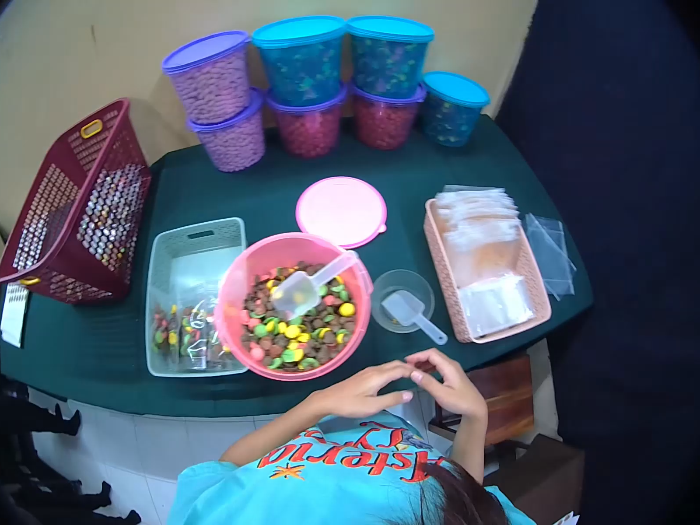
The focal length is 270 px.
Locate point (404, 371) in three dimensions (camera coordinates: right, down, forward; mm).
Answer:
(70, 139, 319)

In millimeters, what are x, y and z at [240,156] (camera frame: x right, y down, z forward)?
(-288, -280, 627)

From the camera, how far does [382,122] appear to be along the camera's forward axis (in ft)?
2.094

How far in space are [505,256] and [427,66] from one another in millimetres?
606

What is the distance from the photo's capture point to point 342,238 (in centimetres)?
57.6

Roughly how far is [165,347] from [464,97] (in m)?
0.966

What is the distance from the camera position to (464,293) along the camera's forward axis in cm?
48.6

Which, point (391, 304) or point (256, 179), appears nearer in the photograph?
point (391, 304)

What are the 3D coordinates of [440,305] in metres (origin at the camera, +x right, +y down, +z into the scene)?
(0.186, 0.089, 0.522)

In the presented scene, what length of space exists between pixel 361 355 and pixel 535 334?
402 mm

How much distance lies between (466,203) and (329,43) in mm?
445

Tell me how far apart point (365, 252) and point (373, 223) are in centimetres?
7.0

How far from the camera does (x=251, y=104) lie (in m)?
0.541

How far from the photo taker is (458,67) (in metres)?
0.625

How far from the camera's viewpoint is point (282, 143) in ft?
2.222

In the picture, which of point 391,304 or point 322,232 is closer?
point 391,304

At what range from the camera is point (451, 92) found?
607mm

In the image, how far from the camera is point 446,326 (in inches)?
19.62

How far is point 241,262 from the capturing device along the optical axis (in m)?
0.456

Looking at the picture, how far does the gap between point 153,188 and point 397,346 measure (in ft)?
2.706
